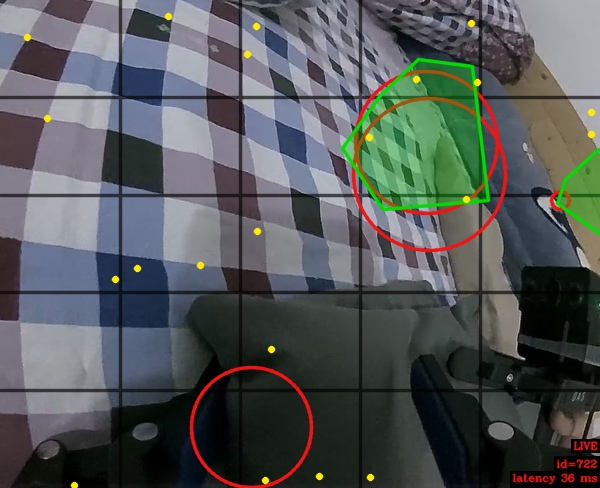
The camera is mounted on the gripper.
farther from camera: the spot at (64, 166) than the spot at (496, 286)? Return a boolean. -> False
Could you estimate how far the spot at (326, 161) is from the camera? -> Approx. 22.9 centimetres
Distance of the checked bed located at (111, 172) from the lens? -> Approx. 10.9 centimetres
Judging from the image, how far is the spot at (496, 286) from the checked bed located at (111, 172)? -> Approx. 44.7 centimetres
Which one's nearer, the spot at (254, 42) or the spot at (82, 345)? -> The spot at (82, 345)
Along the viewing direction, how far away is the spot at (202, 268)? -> Approx. 12.4 centimetres
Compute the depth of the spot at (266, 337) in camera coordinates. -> Approx. 10.5 centimetres
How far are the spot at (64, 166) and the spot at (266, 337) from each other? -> Approx. 8.9 centimetres
